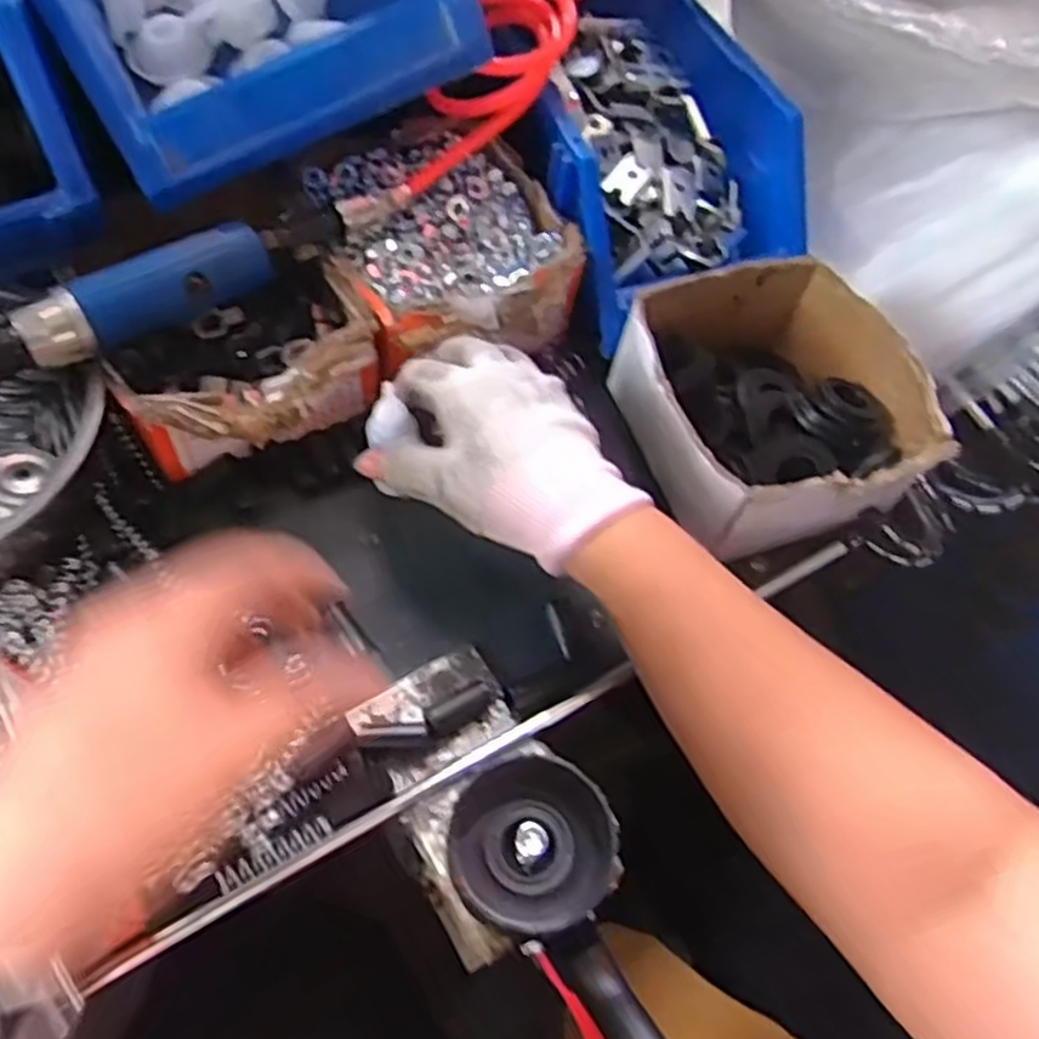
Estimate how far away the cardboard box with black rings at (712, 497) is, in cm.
45.7
